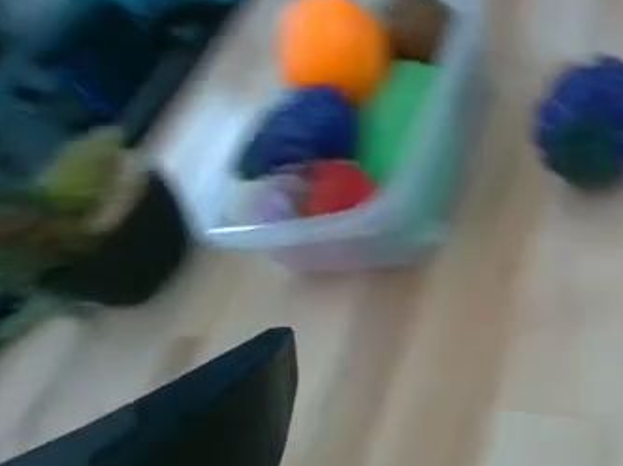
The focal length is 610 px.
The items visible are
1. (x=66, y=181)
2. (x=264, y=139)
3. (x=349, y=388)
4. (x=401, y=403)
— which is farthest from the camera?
(x=66, y=181)

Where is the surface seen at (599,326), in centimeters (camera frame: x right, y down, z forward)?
(10.4, 3.4, 20.6)

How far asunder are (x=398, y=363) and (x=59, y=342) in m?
0.277

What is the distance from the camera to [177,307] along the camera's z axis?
383 mm

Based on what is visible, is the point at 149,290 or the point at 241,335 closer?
the point at 241,335

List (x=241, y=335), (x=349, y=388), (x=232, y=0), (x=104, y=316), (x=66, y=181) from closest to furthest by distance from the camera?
1. (x=349, y=388)
2. (x=241, y=335)
3. (x=66, y=181)
4. (x=104, y=316)
5. (x=232, y=0)

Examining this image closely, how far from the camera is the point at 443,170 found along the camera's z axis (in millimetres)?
282

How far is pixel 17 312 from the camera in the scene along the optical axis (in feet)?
1.619

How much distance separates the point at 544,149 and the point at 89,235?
0.255 meters

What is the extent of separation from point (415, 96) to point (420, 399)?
5.46 inches

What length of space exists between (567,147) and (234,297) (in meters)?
0.204

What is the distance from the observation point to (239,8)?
0.692 metres

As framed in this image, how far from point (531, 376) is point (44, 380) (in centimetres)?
32.6

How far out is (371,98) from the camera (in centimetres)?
29.5

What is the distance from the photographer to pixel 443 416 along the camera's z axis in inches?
8.82

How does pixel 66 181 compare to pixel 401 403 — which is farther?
pixel 66 181

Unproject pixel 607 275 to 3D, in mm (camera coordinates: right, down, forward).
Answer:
(112, 16, 216)

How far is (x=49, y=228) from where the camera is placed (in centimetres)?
35.7

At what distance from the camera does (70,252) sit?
14.34 inches

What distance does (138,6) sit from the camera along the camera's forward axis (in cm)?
381.5

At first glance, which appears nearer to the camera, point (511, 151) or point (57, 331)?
point (511, 151)

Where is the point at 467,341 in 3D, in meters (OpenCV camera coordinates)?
(0.063, 0.044, 0.238)

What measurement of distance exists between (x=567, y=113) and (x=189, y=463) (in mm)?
199
